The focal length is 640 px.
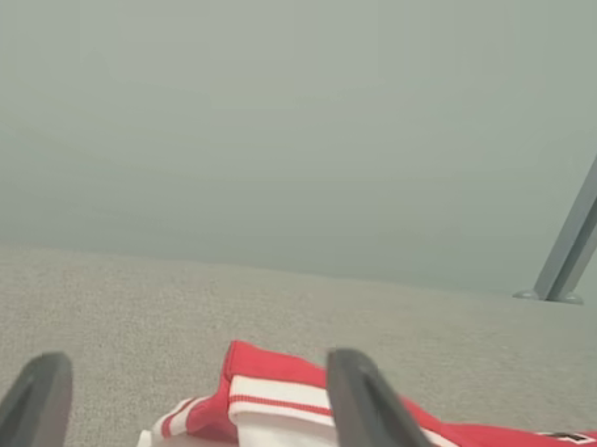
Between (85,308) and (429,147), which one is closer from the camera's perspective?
(85,308)

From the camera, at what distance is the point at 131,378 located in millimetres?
289

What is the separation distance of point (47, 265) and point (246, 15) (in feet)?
1.224

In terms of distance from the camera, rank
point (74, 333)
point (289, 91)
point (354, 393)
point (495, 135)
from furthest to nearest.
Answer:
point (495, 135) > point (289, 91) > point (74, 333) > point (354, 393)

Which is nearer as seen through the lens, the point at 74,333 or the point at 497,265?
the point at 74,333

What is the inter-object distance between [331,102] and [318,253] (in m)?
0.175

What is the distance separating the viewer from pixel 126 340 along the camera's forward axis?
1.049ft

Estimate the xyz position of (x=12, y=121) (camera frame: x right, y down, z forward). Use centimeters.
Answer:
(-28.6, -10.4, 63.8)

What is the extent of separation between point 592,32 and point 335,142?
0.962 ft

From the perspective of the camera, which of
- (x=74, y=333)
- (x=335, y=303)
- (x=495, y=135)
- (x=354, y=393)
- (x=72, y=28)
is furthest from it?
(x=495, y=135)

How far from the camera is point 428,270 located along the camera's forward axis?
0.829m

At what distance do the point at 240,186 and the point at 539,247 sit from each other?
392mm

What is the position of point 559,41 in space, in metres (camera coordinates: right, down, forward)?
(0.273, -0.189, 0.755)

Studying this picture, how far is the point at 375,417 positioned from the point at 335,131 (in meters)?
0.654

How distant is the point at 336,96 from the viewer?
71.5 centimetres

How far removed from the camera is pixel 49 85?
63.6 cm

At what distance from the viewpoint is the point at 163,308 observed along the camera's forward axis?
0.360 m

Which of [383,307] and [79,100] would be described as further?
[79,100]

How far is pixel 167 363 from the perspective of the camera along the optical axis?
306 mm

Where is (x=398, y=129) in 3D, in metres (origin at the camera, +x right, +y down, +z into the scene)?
(0.107, -0.100, 0.747)

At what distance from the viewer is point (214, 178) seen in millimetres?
717

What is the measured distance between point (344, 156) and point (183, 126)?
0.594ft

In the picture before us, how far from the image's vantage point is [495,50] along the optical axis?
740mm
